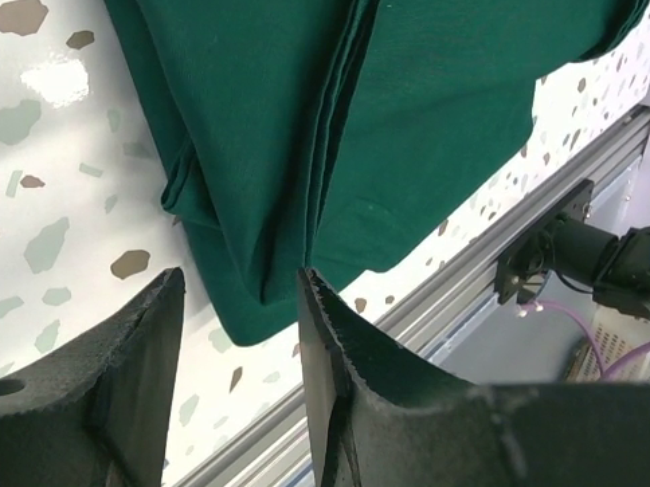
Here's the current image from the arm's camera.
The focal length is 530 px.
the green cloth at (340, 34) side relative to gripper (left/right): right
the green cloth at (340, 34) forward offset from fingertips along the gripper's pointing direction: 96 mm
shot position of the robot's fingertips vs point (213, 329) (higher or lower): higher
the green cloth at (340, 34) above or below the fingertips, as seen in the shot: above
